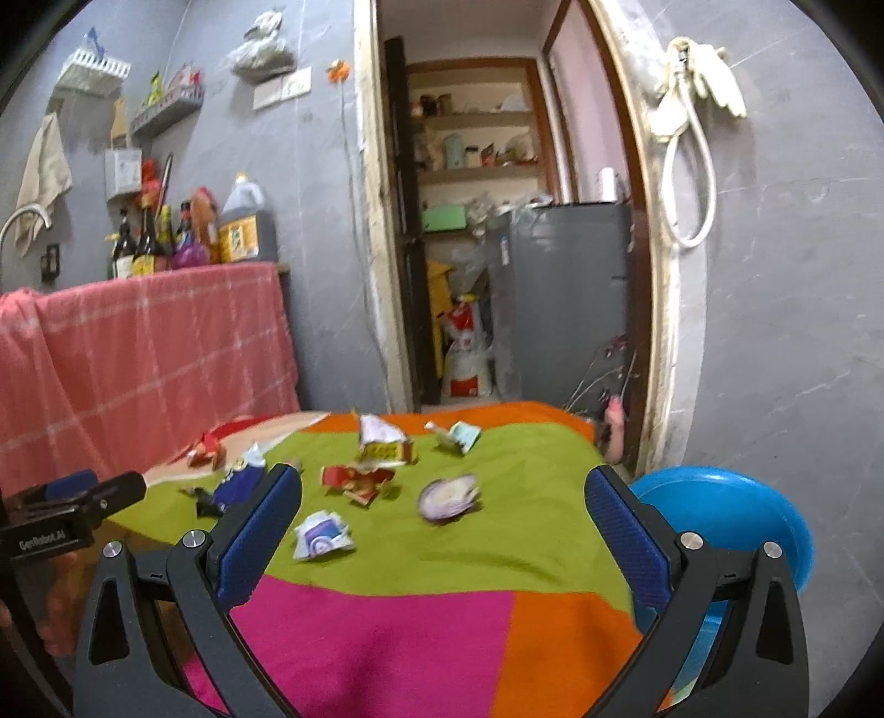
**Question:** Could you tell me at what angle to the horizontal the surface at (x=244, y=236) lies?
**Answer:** 88°

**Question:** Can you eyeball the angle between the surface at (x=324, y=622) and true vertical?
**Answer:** 90°

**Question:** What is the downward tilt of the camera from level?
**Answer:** 16°

